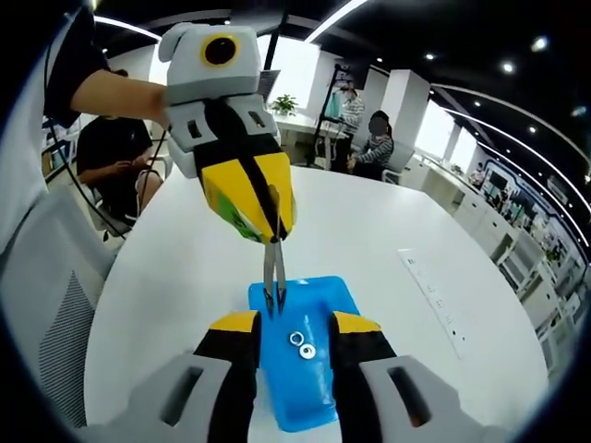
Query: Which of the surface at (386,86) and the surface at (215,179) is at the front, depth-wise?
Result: the surface at (215,179)
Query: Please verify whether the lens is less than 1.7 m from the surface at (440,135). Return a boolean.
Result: false
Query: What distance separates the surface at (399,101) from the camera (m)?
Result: about 3.020 m
